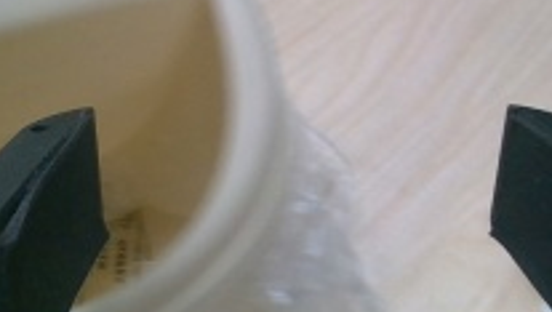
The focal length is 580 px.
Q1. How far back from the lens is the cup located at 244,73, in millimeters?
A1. 128 millimeters

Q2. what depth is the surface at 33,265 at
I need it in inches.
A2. 2.9 inches

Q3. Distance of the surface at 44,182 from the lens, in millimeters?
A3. 76 millimeters

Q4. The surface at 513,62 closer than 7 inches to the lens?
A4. no

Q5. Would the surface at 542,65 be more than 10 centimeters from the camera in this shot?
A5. yes

